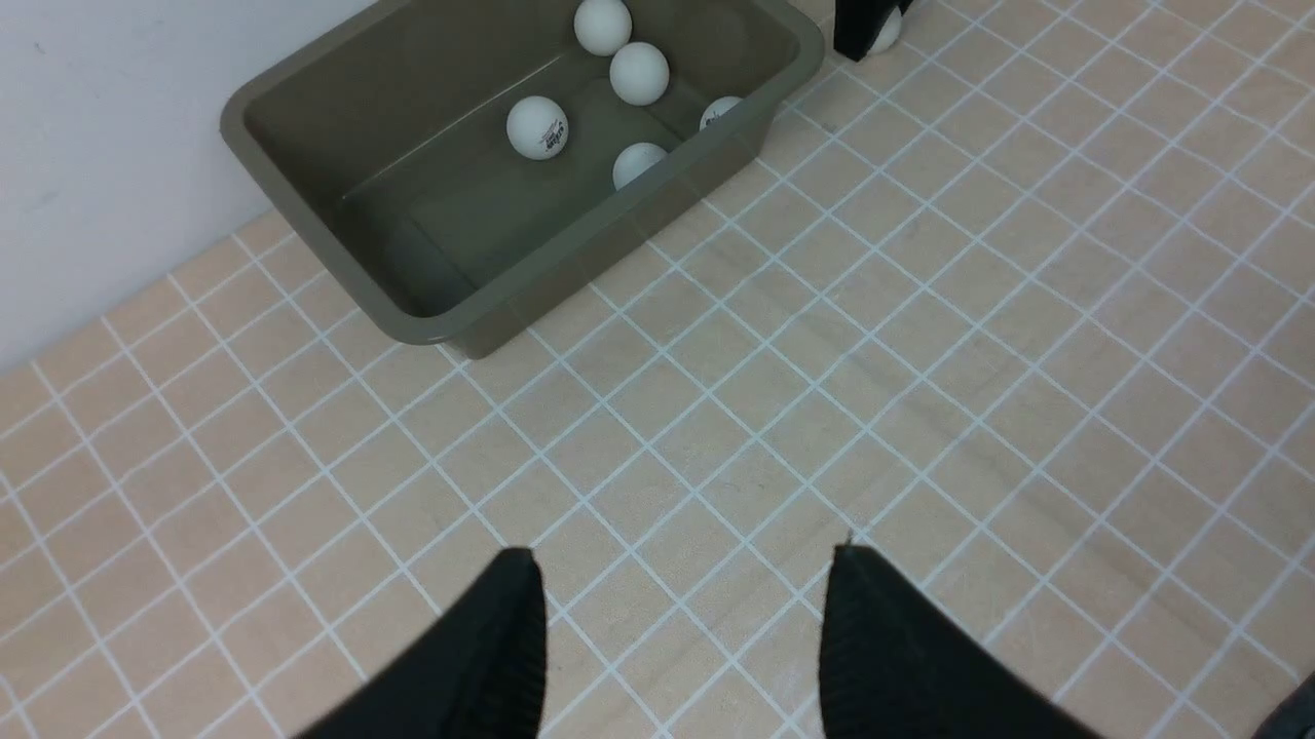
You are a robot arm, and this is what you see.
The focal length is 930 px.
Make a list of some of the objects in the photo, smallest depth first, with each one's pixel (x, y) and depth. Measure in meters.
- white ball: [637, 158]; 0.574 m
- white ball: [537, 128]; 0.592 m
- white ball: [639, 73]; 0.608 m
- dark green plastic bin: [380, 141]; 0.618 m

